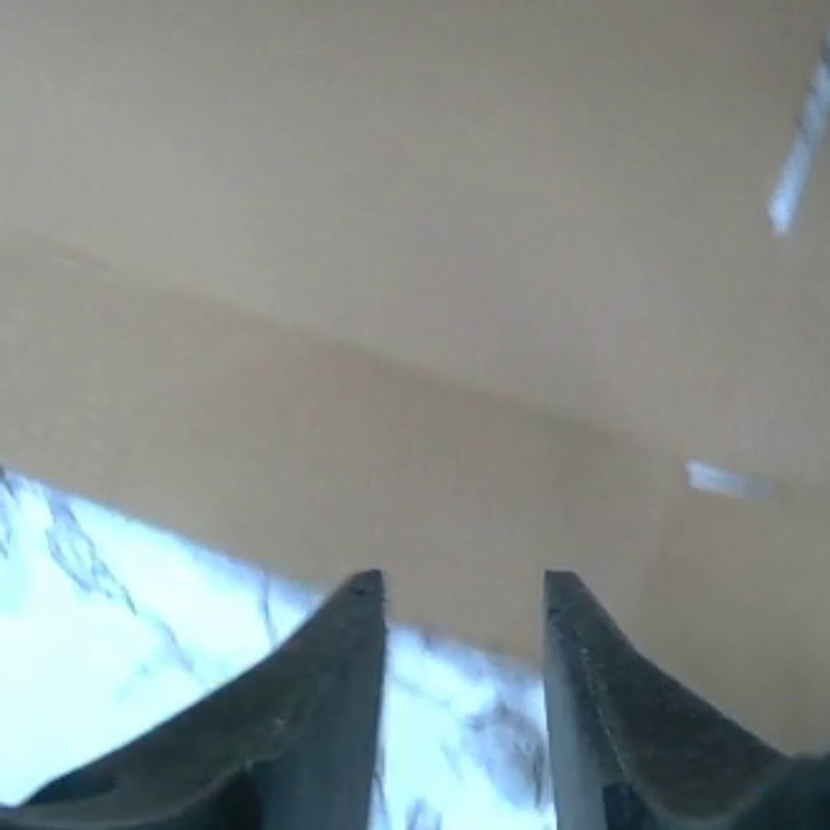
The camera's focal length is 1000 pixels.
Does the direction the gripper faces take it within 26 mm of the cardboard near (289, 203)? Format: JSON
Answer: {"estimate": false}
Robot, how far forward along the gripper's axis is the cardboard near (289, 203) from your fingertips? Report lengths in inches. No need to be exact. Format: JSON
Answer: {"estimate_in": 5}
